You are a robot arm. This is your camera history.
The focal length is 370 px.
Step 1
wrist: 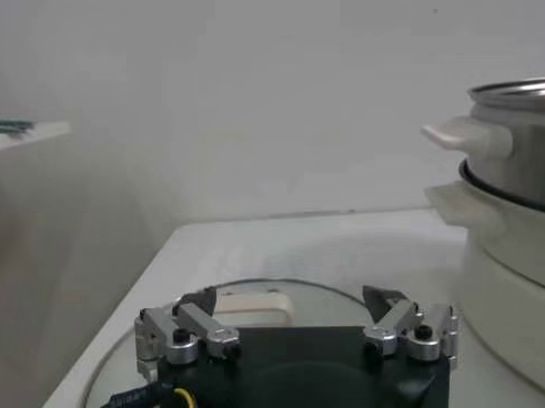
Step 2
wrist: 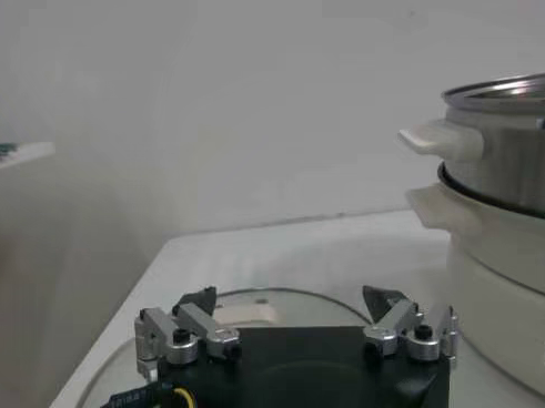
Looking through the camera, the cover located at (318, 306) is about 411 mm away.
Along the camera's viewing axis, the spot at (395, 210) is 664 mm out.
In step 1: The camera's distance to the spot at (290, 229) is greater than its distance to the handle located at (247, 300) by 317 mm.
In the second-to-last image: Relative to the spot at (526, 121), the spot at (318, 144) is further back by 395 mm.
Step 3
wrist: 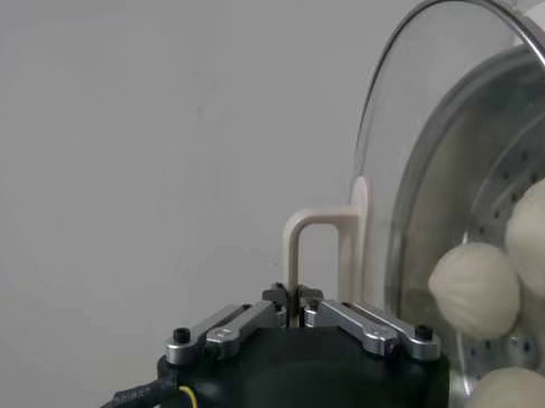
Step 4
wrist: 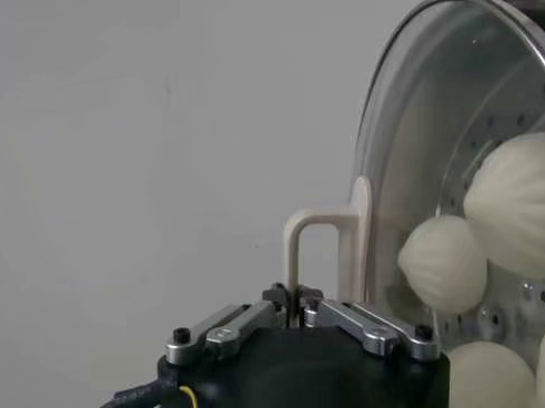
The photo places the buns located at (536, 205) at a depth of 170 mm.
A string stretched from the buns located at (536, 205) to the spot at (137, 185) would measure 496 mm.
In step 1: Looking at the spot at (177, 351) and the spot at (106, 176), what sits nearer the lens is the spot at (177, 351).
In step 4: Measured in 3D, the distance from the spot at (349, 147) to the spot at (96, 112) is 375 mm.
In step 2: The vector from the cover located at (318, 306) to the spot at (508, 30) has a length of 527 mm.
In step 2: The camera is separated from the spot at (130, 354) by 379 mm.
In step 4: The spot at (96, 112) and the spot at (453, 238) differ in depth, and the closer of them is the spot at (453, 238).
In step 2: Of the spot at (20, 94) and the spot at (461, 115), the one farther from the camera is the spot at (20, 94).
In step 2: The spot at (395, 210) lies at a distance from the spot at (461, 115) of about 404 mm.
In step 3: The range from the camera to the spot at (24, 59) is 544 mm.
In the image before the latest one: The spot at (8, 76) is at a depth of 546 mm.
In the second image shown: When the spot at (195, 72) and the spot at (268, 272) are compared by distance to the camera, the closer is the spot at (268, 272).
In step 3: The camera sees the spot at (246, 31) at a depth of 540 mm.
